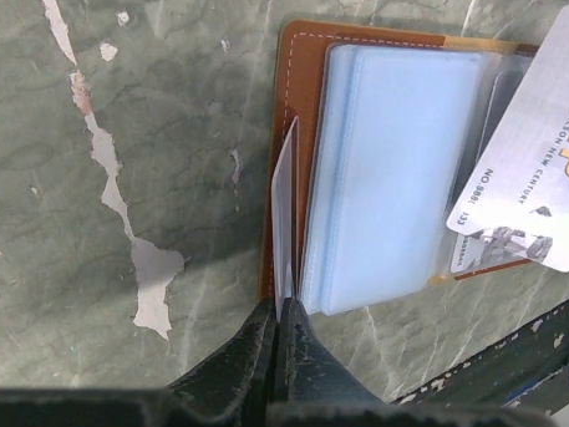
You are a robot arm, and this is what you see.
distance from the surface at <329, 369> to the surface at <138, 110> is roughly 9 centimeters
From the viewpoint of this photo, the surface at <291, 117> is 15 centimeters away.
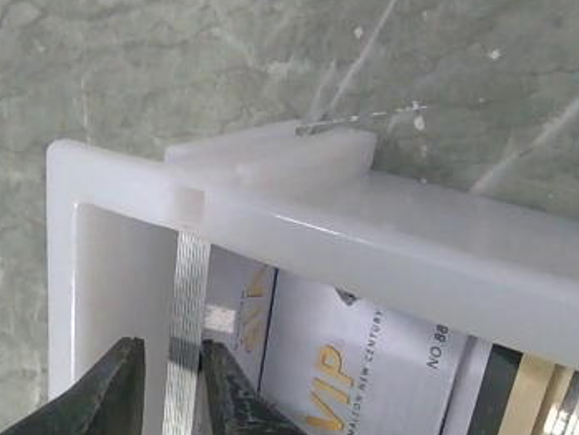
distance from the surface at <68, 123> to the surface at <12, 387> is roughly 13 centimeters
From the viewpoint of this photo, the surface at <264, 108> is 19 centimeters away.
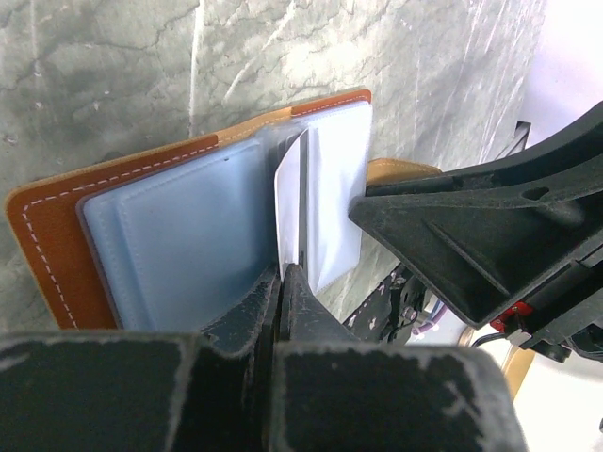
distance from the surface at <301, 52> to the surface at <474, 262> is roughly 11 centimeters
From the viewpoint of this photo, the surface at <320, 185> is 16 centimeters away.
